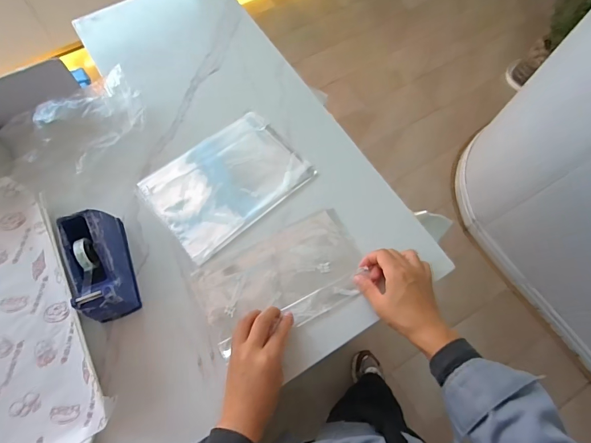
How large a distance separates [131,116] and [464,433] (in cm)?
60.9

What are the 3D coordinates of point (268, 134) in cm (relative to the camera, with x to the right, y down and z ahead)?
(-4.6, -14.4, 59.0)

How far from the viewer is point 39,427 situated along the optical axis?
411 mm

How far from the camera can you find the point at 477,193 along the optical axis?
4.831 ft

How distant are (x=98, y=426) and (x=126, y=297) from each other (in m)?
0.151

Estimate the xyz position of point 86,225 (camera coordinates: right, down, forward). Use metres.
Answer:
(-0.257, 0.005, 0.427)

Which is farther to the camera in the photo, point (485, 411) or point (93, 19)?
point (93, 19)

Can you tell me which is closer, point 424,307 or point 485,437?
point 485,437

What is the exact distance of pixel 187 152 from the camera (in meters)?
0.570

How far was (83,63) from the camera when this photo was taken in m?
0.802

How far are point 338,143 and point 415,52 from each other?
62.51 inches

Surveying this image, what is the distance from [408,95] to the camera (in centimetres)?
177.5

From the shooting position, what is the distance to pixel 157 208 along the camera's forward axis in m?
0.527

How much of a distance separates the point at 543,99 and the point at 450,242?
0.652 metres

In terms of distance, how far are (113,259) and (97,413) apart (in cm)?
18.3

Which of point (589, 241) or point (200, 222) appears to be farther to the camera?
point (589, 241)

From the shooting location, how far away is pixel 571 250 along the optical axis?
4.065 ft

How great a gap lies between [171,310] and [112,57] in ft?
1.542

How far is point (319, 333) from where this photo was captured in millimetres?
478

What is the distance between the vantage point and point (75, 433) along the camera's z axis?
405mm

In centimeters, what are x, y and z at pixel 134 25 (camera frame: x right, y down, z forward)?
(-30.6, -37.1, 66.2)

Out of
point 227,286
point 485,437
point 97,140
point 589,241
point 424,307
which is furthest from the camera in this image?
point 589,241

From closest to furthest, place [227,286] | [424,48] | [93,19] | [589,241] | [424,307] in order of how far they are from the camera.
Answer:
[424,307]
[227,286]
[93,19]
[589,241]
[424,48]
